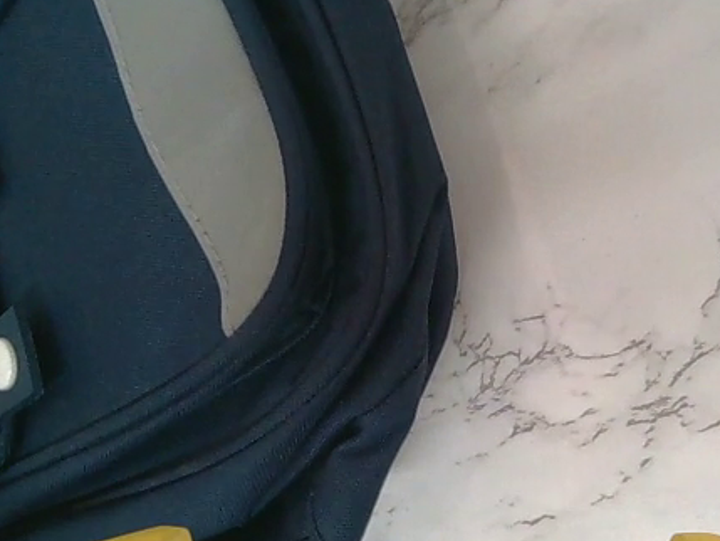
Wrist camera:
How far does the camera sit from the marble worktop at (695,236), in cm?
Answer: Roughly 14.4 centimeters
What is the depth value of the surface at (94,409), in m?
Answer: Roughly 0.175 meters
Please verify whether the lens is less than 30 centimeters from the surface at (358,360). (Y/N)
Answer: Y
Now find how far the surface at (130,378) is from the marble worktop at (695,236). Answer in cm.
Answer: Roughly 14.1 centimeters
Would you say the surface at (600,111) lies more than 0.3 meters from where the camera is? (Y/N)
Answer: N
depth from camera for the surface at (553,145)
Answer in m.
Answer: Roughly 0.162 meters
